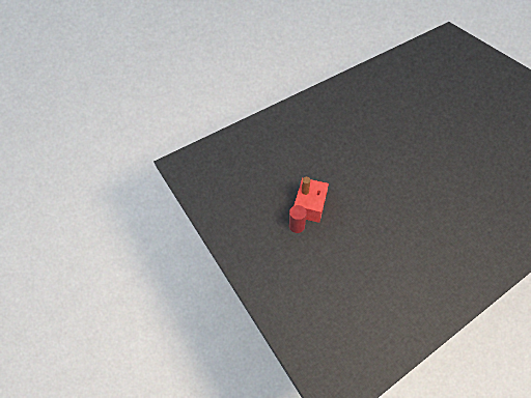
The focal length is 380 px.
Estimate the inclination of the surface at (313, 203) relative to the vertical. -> approximately 89 deg
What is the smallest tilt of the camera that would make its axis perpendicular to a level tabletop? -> approximately 34 deg
